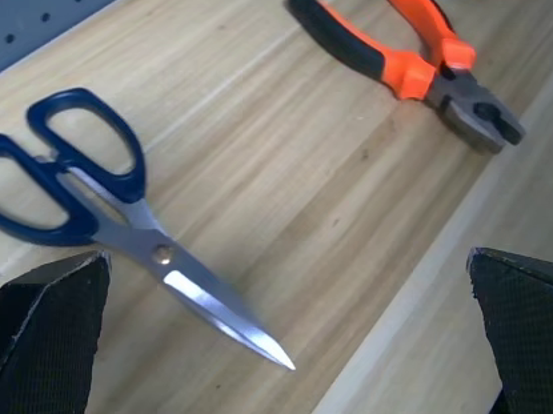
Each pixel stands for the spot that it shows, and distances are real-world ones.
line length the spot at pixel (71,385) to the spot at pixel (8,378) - 1.9 centimeters
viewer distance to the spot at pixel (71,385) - 7.9 centimeters
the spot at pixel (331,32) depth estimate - 30.4 centimeters
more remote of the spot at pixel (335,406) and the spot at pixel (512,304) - the spot at pixel (335,406)
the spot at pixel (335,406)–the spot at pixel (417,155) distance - 14.1 centimeters
